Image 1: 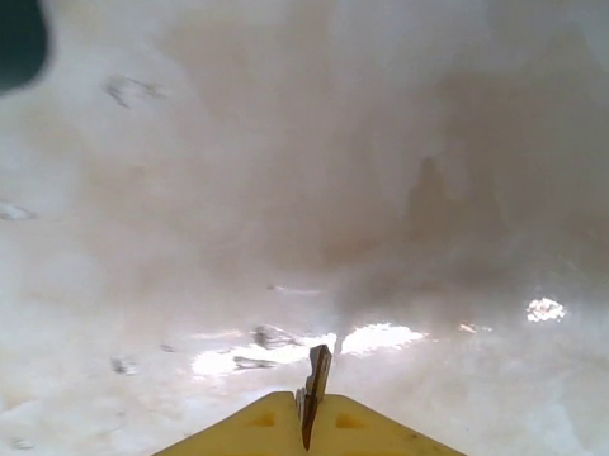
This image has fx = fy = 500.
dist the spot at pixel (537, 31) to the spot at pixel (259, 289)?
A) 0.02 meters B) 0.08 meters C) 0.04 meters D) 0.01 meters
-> B
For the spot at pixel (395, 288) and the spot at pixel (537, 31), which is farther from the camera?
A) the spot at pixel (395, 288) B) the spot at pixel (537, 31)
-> A
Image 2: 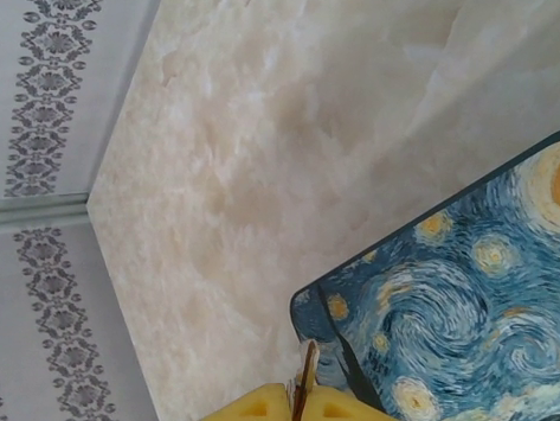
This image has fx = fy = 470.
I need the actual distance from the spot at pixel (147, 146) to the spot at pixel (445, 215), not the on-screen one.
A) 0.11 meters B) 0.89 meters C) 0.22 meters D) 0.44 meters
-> D
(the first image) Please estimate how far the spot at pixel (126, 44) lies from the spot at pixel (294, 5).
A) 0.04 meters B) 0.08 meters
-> A
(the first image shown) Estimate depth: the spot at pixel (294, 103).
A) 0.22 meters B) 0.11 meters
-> B
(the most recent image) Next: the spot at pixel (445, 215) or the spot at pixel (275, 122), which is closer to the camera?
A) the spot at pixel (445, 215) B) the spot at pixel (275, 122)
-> A
